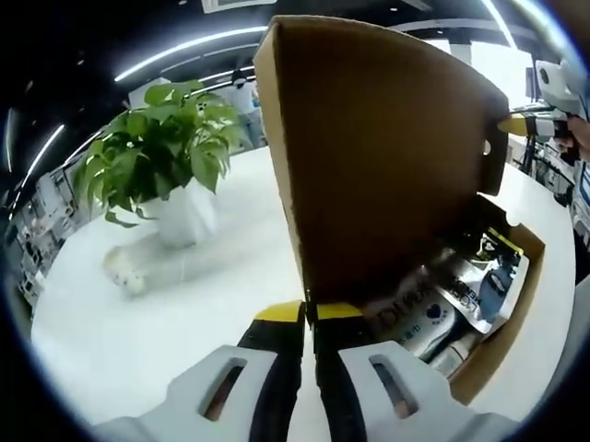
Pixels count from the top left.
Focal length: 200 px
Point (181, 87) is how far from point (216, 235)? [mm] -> 284 mm
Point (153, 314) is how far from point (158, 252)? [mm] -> 169 mm
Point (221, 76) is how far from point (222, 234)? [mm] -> 6505 mm
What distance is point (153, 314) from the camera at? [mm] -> 218 mm
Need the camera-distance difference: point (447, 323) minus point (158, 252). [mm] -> -231 mm
